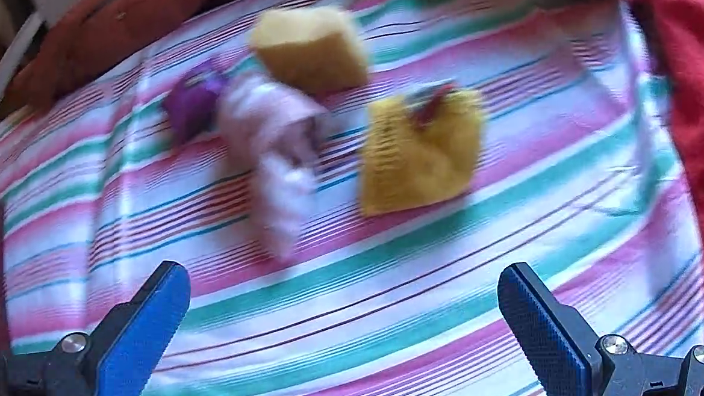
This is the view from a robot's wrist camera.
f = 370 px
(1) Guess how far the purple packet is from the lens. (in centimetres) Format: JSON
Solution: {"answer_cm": 24.2}
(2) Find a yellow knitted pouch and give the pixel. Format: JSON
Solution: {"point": [421, 153]}
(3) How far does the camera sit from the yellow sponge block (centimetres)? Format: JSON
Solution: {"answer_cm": 21.1}
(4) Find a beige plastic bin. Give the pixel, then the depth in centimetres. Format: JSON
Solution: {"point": null, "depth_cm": null}
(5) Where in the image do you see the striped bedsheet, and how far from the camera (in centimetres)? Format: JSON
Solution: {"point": [345, 336], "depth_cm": 16.8}
